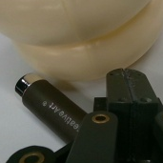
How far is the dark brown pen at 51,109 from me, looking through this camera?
10.8 centimetres
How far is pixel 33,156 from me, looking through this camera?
6.0 centimetres
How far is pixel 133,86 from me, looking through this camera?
8.6 centimetres
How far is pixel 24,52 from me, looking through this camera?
12.7 centimetres
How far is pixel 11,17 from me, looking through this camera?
9.4 centimetres
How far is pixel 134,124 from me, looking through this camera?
7.4 centimetres
